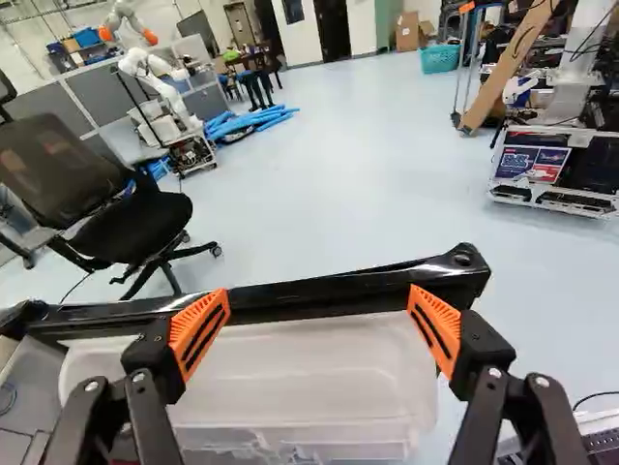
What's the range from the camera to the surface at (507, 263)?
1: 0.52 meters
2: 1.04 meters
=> 2
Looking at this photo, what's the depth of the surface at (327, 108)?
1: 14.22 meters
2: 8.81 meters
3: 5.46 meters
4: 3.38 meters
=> 4
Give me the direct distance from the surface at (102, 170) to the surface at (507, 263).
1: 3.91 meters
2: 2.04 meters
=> 2
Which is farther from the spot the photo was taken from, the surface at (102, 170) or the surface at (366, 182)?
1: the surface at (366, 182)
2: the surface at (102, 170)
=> 1
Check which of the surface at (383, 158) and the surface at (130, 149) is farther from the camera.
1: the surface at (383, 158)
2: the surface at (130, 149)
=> 2
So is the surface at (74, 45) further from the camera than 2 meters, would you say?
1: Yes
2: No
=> 1
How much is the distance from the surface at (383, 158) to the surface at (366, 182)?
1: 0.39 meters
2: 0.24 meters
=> 1
